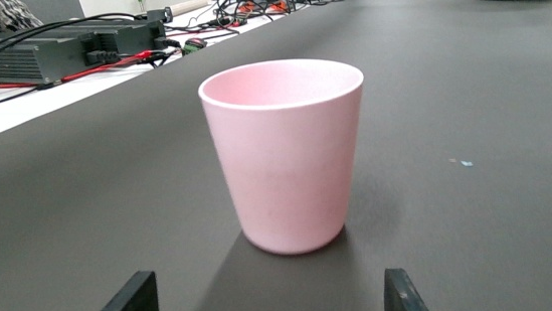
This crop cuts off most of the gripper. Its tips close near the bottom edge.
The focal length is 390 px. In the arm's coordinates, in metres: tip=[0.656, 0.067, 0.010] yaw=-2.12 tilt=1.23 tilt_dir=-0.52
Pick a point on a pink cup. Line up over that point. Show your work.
Pink cup: pixel (282, 117)
Where the gripper would land: (274, 304)
Offset right in the image ≈ 0.011 m
Offset up in the image ≈ 0.015 m
Image right, in the arm's axes = (cos(yaw), sin(yaw)) = (cos(-2.12), sin(-2.12)) = (-0.522, -0.853)
Image up, in the arm's axes = (-sin(yaw), cos(yaw)) = (0.853, -0.522)
Move = offset right * image right + offset up * image up = 0.011 * (-0.522, -0.853) + 0.015 * (0.853, -0.522) = (0.007, -0.017) m
New position = tip + move = (0.656, 0.067) + (0.007, -0.017) = (0.663, 0.050) m
Length of the move = sqrt(0.007^2 + (-0.017)^2) = 0.018 m
Lined up already (within 0.02 m)? 0.018 < 0.02, so yes
